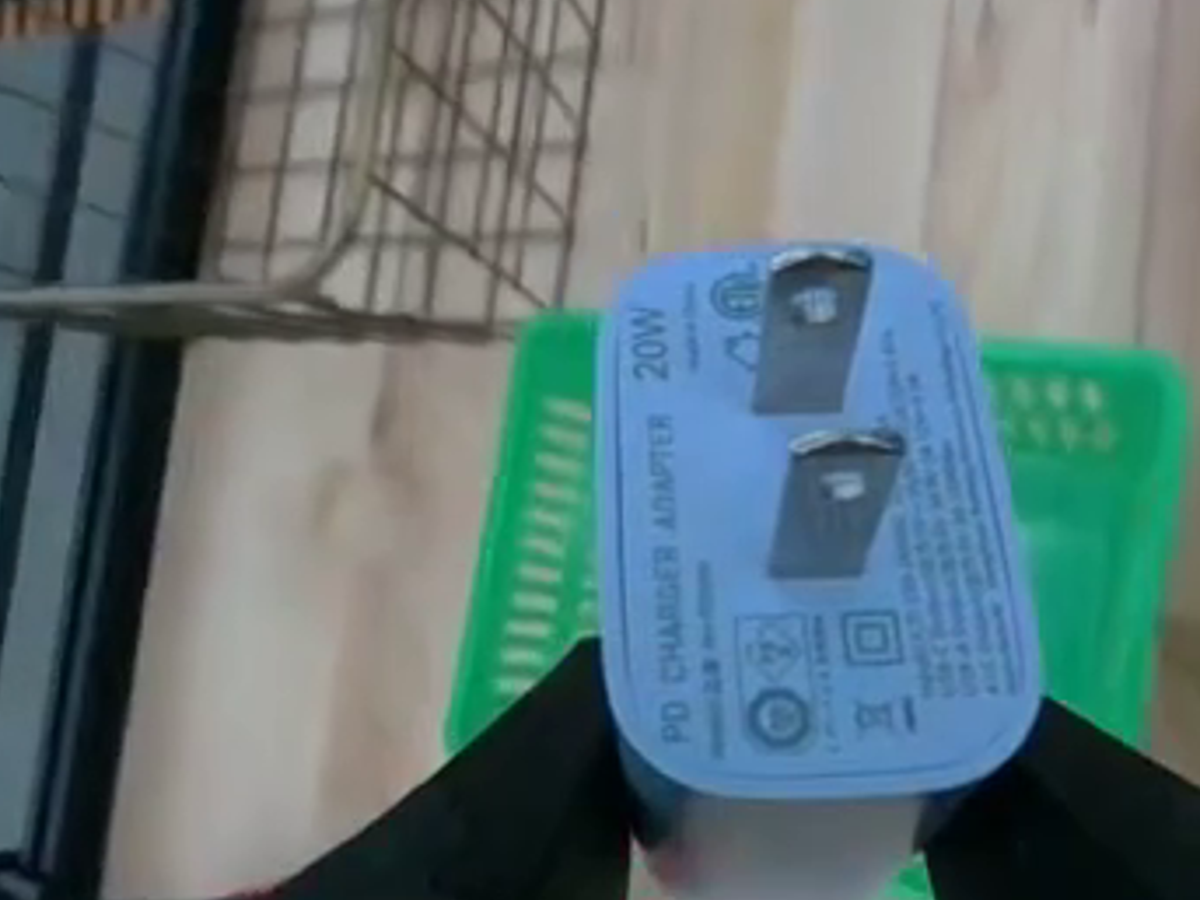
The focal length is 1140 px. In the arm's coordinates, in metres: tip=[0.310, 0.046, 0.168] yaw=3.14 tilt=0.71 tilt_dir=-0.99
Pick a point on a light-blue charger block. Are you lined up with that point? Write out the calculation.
Light-blue charger block: pixel (806, 544)
Going straight down, the gripper lands at: (787, 699)
Error right in the image ≈ 0.014 m
Error up in the image ≈ 0.008 m
Image right, in the arm's axes = (cos(yaw), sin(yaw)) = (cos(3.14), sin(3.14)) = (-1.000, 0.002)
Image up, in the arm's axes = (-sin(yaw), cos(yaw)) = (-0.002, -1.000)
Move = error right · image right + error up · image up = 0.014 · (-1.000, 0.002) + 0.008 · (-0.002, -1.000) = (-0.014, -0.008) m
New position = tip + move = (0.310, 0.046) + (-0.014, -0.008) = (0.296, 0.038) m
Length of the move = √((-0.014)² + (-0.008)²) = 0.016 m
Lined up (within 0.02 m)? 0.016 < 0.02, so yes
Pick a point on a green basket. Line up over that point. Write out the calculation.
Green basket: pixel (1093, 418)
Going straight down, the gripper lands at: (787, 699)
Error right in the image ≈ 0.018 m
Error up in the image ≈ 0.064 m
Image right, in the arm's axes = (cos(yaw), sin(yaw)) = (cos(3.14), sin(3.14)) = (-1.000, 0.002)
Image up, in the arm's axes = (-sin(yaw), cos(yaw)) = (-0.002, -1.000)
Move = error right · image right + error up · image up = 0.018 · (-1.000, 0.002) + 0.064 · (-0.002, -1.000) = (-0.018, -0.064) m
New position = tip + move = (0.310, 0.046) + (-0.018, -0.064) = (0.292, -0.018) m
Length of the move = √((-0.018)² + (-0.064)²) = 0.066 m
Lined up before the move (within 0.02 m)? 0.066 ≥ 0.02, so no
